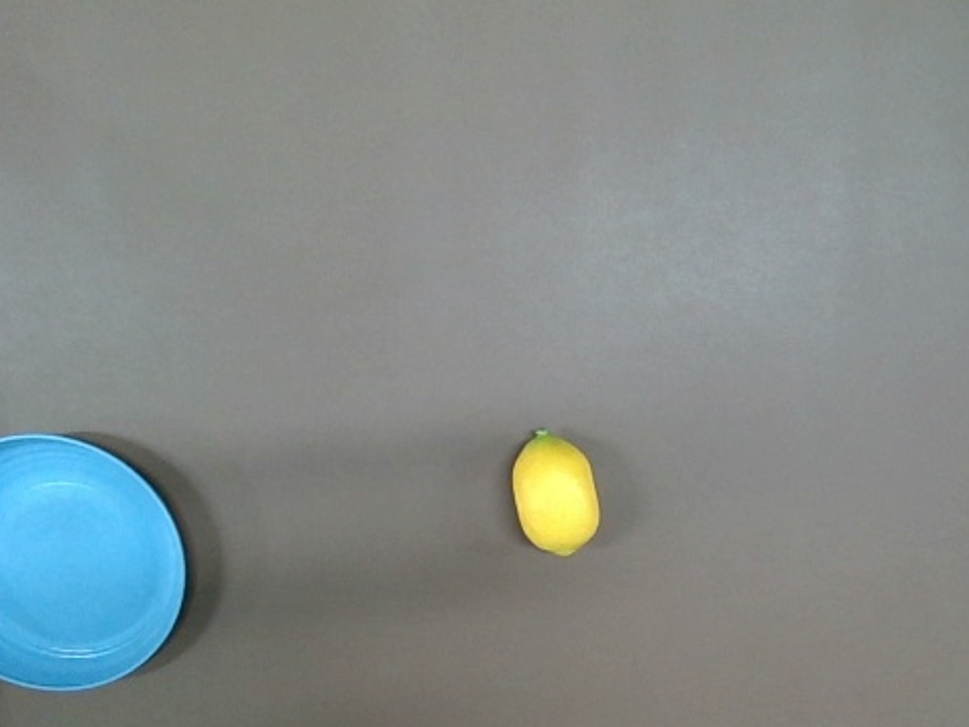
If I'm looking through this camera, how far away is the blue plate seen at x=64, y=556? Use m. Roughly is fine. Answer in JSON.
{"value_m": 0.61}
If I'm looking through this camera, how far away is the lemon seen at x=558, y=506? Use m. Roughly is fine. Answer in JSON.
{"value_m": 0.55}
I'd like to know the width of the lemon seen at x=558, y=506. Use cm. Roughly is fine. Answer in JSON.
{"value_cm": 6}
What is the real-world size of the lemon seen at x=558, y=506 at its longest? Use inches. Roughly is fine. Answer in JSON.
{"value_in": 4}
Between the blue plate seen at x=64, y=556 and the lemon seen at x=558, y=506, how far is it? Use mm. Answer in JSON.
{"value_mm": 394}
